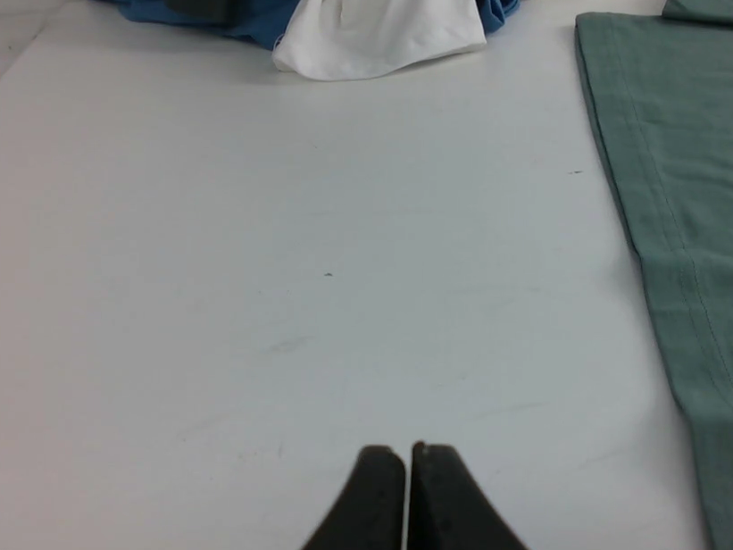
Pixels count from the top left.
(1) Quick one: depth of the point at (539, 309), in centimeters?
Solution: I'd say 33.9 cm.
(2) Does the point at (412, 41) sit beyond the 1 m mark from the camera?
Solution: No
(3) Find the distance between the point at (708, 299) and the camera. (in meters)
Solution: Looks like 0.329 m.
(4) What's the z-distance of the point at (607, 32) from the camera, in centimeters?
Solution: Roughly 54.3 cm from the viewpoint.
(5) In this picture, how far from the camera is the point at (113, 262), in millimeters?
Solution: It's about 406 mm away.
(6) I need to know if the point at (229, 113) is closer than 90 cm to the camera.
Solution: Yes
